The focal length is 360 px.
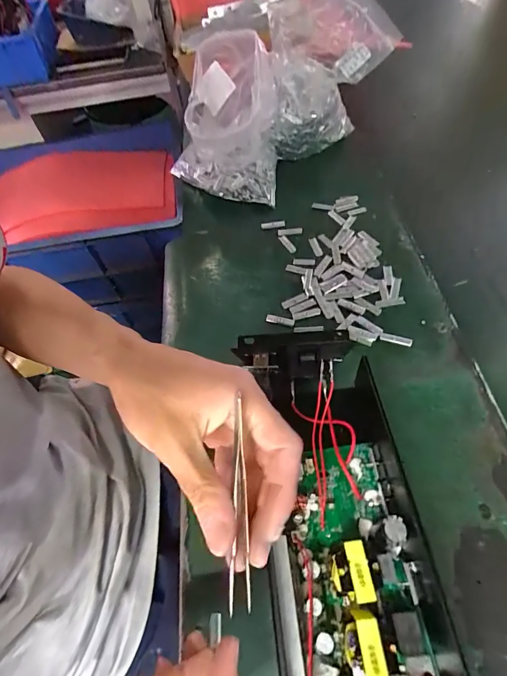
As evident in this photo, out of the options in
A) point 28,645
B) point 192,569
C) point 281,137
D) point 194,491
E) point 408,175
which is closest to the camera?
point 194,491

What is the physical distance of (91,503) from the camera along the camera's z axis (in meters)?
0.363

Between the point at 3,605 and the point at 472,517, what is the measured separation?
0.382 metres

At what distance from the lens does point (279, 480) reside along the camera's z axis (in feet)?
0.624

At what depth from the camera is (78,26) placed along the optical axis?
708 mm

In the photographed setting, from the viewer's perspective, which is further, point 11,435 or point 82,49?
point 82,49

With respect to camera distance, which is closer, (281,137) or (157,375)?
(157,375)

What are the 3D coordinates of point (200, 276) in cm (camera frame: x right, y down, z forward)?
(-6.2, -7.3, 42.9)

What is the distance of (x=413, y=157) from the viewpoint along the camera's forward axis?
1057 mm

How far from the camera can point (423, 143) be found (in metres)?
1.001

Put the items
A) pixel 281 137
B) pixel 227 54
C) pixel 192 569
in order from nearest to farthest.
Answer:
pixel 192 569, pixel 227 54, pixel 281 137

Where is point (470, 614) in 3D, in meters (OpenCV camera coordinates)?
(0.147, 0.187, 0.246)

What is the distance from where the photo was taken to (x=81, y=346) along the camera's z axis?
0.799 ft

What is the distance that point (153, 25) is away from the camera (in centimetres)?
65.6

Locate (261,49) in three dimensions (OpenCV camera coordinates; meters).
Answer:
(0.009, -0.305, 0.385)

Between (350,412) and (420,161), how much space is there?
1.015 m

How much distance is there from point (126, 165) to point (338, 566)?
33.96 inches

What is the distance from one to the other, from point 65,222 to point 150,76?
0.334 metres

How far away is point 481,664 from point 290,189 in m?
0.614

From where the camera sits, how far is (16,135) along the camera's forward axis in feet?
2.593

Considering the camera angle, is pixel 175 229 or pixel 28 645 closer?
pixel 28 645

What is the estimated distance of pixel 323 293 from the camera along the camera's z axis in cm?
40.4

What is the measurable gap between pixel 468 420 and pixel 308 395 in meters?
0.139
